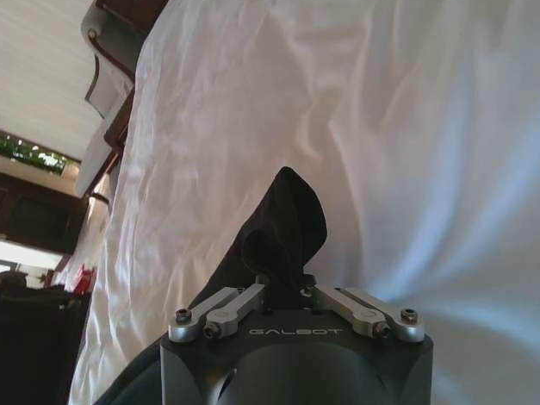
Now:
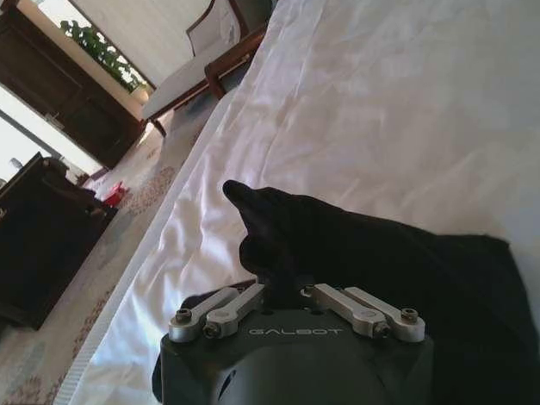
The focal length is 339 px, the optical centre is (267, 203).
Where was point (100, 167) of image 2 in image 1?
[60, 258]
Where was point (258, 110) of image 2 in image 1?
[134, 183]
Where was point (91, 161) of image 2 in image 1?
[49, 255]
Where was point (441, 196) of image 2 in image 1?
[227, 244]
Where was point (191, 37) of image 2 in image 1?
[92, 102]
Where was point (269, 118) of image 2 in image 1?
[137, 192]
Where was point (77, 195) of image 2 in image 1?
[43, 296]
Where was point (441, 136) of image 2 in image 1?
[228, 185]
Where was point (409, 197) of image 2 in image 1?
[212, 250]
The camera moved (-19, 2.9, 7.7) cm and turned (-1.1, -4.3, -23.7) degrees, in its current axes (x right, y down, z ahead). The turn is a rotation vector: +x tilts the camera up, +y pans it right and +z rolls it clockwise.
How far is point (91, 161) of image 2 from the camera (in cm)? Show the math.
In image 1: (49, 255)
Lens distortion: small
With the camera's turn undone = (49, 255) rotated by (1.1, 4.3, 23.7) degrees = (82, 164)
Shift in x = 82 - 91 = -9 px, too small to triangulate
Estimated depth: about 453.6 cm
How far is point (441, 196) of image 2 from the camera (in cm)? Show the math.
In image 1: (227, 244)
Lens distortion: small
With the camera's turn undone = (227, 244) rotated by (1.1, 4.3, 23.7) degrees = (240, 223)
Shift in x = 240 - 441 = -201 px
Pixels from centre = 240 - 267 = -27 px
Depth = (focal length * move right - pixels from centre * move ahead) / shift = (339 * (-19) - (-27) * 7.7) / (-201) = (-6441 - (-207.9)) / (-201) = -6233.1 / (-201) = 31.0 cm
